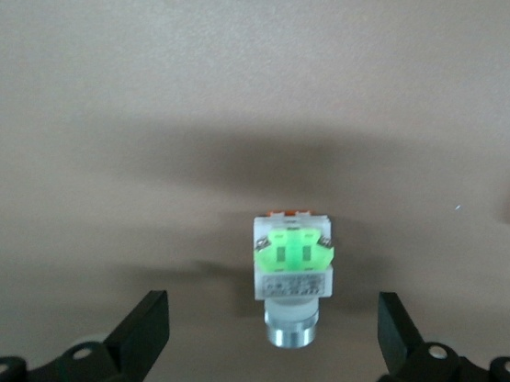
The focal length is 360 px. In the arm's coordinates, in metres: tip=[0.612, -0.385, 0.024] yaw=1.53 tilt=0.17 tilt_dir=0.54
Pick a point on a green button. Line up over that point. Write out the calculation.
Green button: at (292, 271)
Where the gripper would land: (274, 295)
Offset right in the image ≈ 0.010 m
Offset up in the image ≈ 0.011 m
Image right, in the arm's axes = (cos(yaw), sin(yaw)) = (cos(1.53), sin(1.53)) = (0.041, 0.999)
Image up, in the arm's axes = (-sin(yaw), cos(yaw)) = (-0.999, 0.041)
Move = offset right * image right + offset up * image up = 0.010 * (0.041, 0.999) + 0.011 * (-0.999, 0.041) = (-0.011, 0.010) m
Target = tip + move = (0.612, -0.385) + (-0.011, 0.010) = (0.601, -0.375) m
Length of the move = sqrt((-0.011)^2 + 0.010^2) = 0.015 m
Lined up before the move (within 0.02 m)? 0.015 < 0.02, so yes
